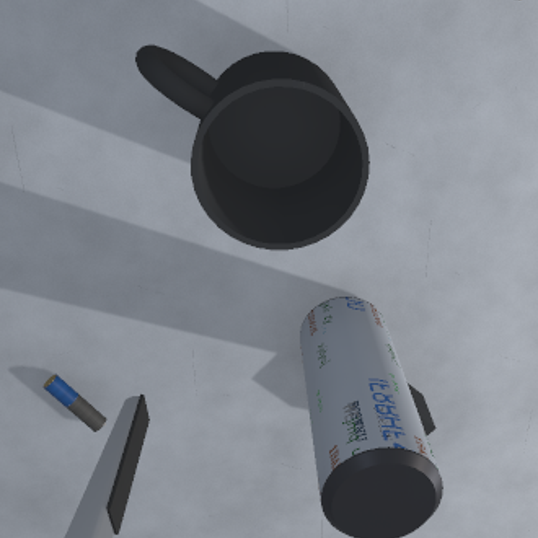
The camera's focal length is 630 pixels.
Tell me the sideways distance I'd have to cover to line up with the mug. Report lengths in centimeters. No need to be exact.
Looks like 3 cm left.
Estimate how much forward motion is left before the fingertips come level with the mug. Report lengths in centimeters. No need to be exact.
About 21 cm, forward only.
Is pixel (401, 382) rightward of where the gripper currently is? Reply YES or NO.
YES
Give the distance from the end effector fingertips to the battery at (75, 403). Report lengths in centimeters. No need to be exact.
That's about 29 cm.
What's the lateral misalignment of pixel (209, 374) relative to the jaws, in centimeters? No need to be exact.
Looks like 7 cm left.
